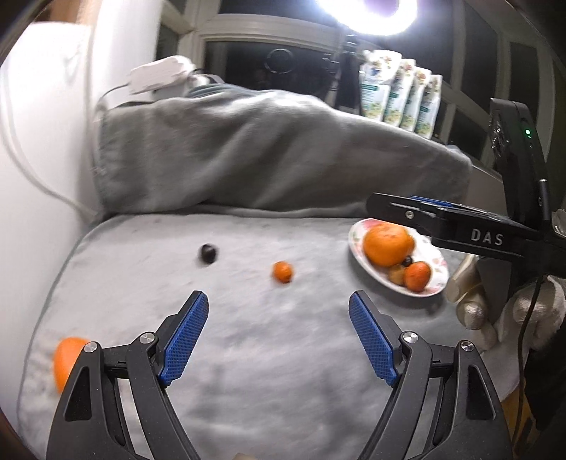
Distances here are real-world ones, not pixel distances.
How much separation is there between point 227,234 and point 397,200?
255 millimetres

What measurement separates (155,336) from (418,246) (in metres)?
0.399

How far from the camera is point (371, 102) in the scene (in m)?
0.453

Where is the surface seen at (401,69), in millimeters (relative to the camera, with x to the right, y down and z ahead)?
(341, -462, 401)

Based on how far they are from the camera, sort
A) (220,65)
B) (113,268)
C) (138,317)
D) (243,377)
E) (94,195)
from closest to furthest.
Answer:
1. (243,377)
2. (138,317)
3. (113,268)
4. (94,195)
5. (220,65)

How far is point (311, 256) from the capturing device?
1.023 ft

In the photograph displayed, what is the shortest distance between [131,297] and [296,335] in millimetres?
196

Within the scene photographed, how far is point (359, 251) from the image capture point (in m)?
0.299

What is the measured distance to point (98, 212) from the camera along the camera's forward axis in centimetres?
29.3

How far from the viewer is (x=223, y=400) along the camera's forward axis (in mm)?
143

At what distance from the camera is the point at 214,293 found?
24.1 centimetres

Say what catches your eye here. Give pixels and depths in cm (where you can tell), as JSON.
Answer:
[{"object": "flowered plate", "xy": [437, 264], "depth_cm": 28.8}, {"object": "bigger orange", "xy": [67, 361]}, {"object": "dark round fruit", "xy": [208, 253], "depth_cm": 27.1}]

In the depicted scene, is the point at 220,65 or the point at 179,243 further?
the point at 220,65

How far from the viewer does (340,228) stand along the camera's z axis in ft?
1.240

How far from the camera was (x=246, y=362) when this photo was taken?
0.582ft

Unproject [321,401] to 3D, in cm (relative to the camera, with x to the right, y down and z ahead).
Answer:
(3.8, 14.7, 14.9)

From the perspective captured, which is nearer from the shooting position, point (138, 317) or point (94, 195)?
point (138, 317)

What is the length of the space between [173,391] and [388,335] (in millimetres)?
180
